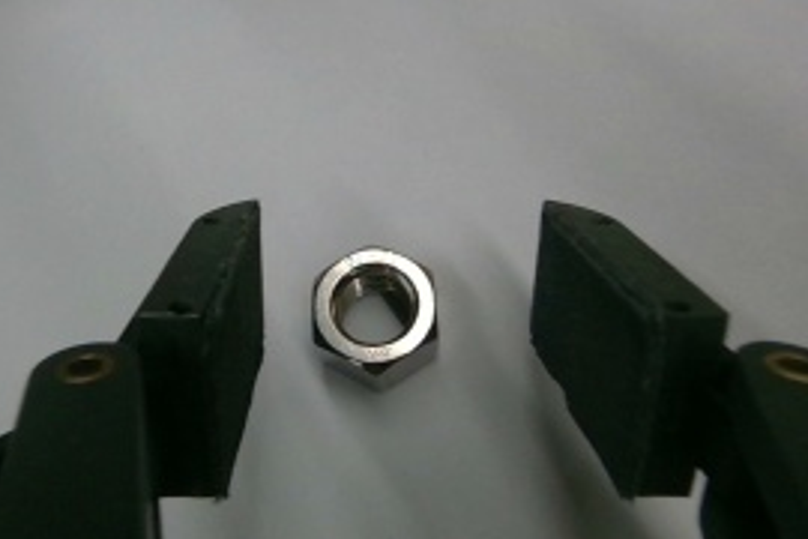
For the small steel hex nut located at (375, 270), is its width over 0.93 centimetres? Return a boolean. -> True
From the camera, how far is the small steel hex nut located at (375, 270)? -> 117 millimetres
